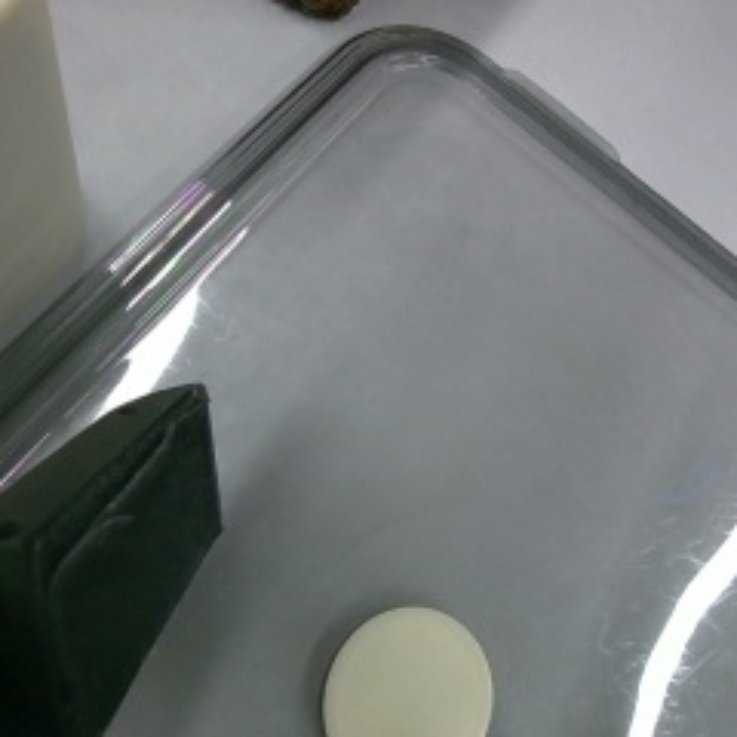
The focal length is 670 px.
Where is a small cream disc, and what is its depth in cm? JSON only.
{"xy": [409, 683], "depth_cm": 13.4}
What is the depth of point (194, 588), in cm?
13.0
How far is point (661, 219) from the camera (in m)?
0.198
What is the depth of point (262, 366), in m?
0.147
